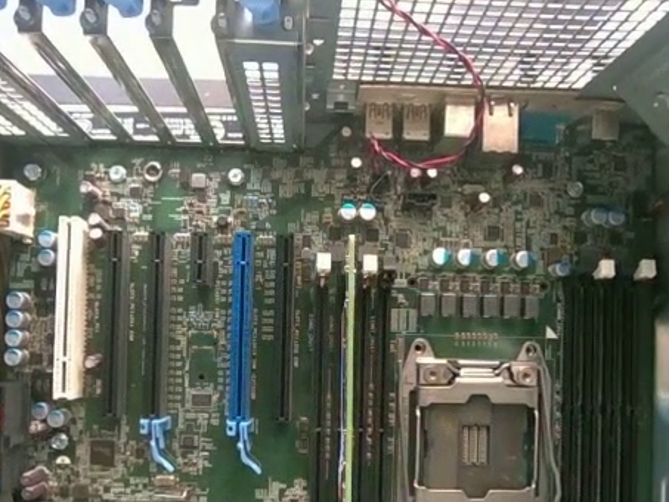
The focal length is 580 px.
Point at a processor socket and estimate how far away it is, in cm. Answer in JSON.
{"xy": [473, 440], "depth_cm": 28.6}
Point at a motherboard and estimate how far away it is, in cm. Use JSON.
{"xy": [203, 393], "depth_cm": 28.5}
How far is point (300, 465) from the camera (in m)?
0.286
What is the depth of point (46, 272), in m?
0.283
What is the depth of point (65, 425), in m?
0.283
